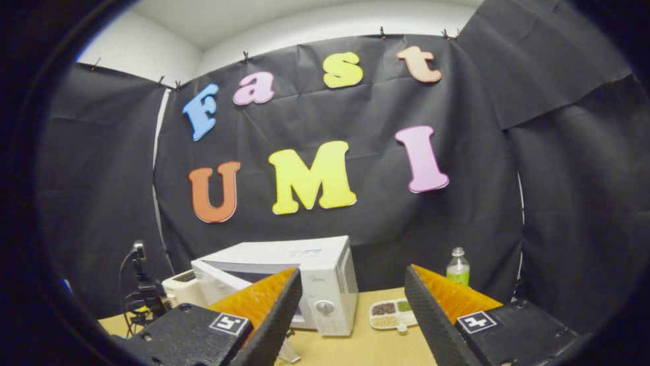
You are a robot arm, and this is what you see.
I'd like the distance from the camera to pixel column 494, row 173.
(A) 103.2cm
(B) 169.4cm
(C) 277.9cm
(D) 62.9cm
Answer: D
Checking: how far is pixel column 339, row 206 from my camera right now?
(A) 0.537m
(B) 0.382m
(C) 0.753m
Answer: C
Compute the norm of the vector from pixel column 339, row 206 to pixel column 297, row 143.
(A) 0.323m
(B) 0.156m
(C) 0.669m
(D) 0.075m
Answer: A
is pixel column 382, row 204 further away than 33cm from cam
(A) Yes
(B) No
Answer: A
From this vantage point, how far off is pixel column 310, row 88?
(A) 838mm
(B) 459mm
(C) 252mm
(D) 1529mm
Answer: A
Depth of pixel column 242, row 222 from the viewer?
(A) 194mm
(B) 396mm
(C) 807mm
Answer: C
